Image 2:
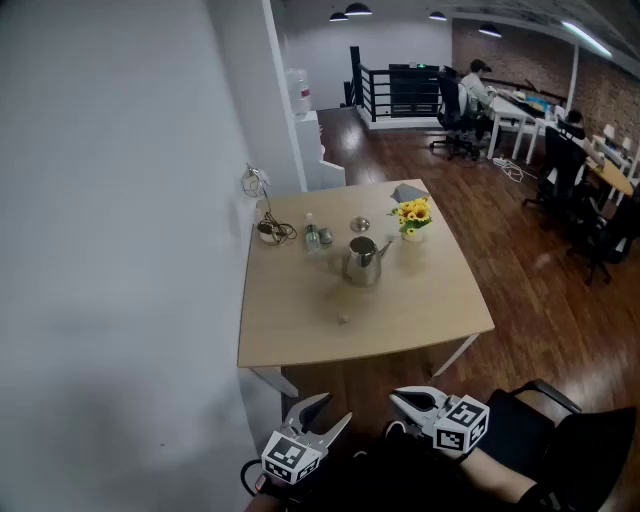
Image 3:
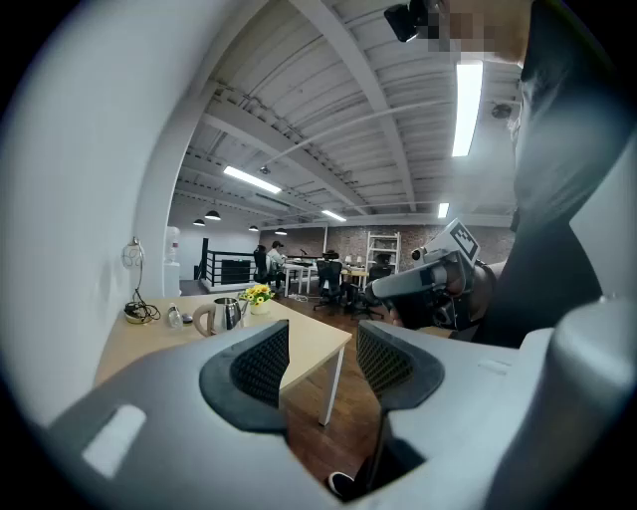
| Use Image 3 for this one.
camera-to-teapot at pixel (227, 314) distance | 0.52 metres |
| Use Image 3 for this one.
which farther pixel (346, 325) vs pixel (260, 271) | pixel (260, 271) |
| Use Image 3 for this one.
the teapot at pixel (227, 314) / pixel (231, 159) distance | 3.36 metres |
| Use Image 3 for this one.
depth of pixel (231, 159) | 2.60 metres |
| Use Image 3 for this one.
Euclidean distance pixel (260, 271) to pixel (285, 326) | 3.34 metres |
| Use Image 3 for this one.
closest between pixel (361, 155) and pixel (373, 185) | pixel (361, 155) |
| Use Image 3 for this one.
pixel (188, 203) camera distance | 4.13 metres |
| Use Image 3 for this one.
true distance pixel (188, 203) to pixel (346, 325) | 6.08 metres |
